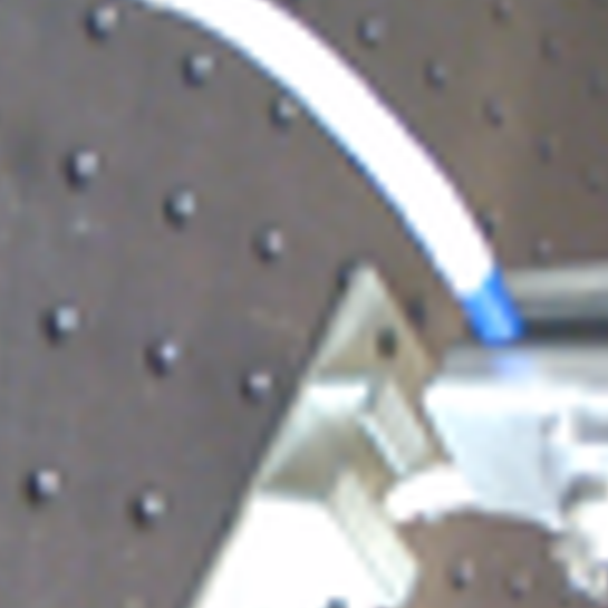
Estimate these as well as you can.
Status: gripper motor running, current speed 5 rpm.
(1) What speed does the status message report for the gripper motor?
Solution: The reported speed is 5 rpm.
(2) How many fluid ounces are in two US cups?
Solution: Two US cups hold 16 US fluid ounces.
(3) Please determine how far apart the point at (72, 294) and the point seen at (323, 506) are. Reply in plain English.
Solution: I'd say 6.0 cm.
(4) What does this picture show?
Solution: A curved white tube or cable with a blue end runs down to pale metallic parts, in front of a dark surface covered with rows of small dots.
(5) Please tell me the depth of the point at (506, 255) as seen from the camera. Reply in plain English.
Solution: 28.7 cm or so.
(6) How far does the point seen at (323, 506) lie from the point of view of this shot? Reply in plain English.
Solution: Roughly 20.4 cm.
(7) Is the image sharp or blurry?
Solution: Blurry and low resolution
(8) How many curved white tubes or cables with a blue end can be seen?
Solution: There is one.
